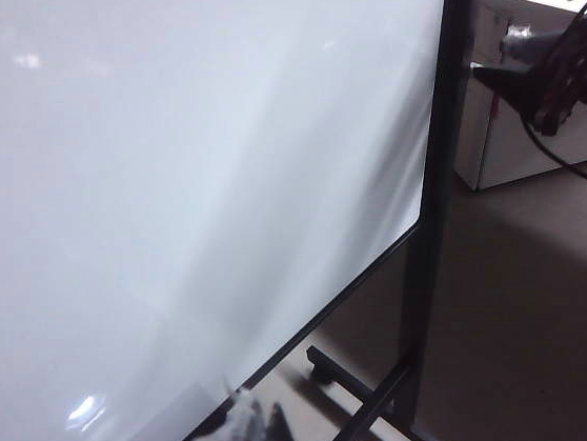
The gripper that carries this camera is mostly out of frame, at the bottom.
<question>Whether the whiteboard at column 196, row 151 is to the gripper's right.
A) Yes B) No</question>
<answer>B</answer>
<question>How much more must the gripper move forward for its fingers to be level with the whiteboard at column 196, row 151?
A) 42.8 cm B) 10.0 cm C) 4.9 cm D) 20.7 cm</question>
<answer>D</answer>
